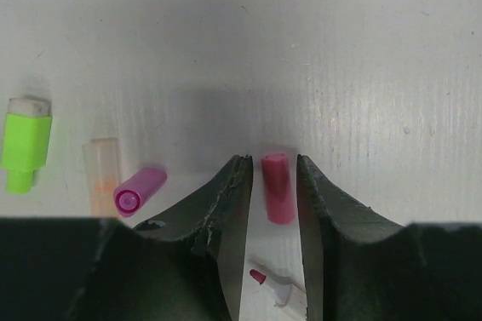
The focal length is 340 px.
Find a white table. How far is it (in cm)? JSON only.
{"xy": [383, 42], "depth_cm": 15.2}
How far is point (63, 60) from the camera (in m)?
0.147
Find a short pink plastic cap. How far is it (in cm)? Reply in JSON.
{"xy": [278, 191], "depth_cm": 15.1}
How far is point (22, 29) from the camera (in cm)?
14.5
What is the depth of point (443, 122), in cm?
15.7
